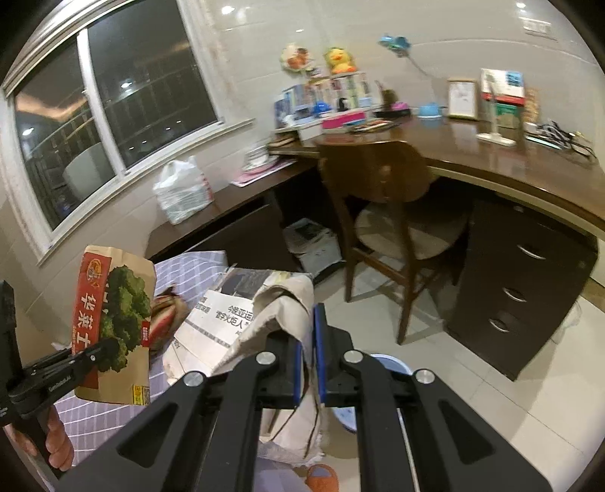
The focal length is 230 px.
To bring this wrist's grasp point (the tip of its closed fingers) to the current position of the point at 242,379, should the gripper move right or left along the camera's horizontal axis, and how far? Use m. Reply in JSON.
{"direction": "left", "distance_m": 0.021}

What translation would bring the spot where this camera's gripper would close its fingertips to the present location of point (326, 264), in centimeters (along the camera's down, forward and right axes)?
(2.8, 117.3, 11.8)

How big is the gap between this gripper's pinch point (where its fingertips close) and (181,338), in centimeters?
11.4

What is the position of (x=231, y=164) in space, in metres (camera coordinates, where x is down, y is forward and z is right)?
(-0.501, 1.204, -0.414)

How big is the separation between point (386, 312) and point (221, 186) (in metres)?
1.100

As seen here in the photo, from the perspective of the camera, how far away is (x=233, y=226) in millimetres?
894

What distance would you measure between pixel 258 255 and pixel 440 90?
4.188 feet

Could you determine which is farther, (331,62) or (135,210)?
(331,62)

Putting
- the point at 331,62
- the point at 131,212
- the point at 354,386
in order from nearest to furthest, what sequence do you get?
the point at 354,386
the point at 131,212
the point at 331,62

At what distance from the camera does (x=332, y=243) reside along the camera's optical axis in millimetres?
1270

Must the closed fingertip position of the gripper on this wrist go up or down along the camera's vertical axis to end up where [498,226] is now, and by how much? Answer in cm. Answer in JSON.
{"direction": "up", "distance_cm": 10.3}

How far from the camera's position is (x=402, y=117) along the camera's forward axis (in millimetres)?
1056

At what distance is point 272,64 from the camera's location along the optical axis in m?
1.046

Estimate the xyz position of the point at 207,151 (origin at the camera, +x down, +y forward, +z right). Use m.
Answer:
(-0.555, 1.109, -0.531)

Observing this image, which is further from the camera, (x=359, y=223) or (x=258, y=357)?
(x=359, y=223)

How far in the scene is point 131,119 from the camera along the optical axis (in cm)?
85.9

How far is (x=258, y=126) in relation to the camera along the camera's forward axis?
1.185m

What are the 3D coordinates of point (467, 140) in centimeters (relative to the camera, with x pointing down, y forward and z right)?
(-34.6, 52.2, 49.7)

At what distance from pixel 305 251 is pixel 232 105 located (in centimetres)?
92.1

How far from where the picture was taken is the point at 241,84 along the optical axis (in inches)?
40.56

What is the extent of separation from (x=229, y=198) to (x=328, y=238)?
550mm

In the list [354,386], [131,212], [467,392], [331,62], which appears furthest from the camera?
[331,62]

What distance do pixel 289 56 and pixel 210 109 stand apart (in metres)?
0.590

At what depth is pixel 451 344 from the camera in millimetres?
788

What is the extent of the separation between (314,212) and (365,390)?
137.1cm

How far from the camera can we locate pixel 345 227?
35.83 inches

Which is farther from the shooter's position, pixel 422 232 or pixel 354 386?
pixel 422 232
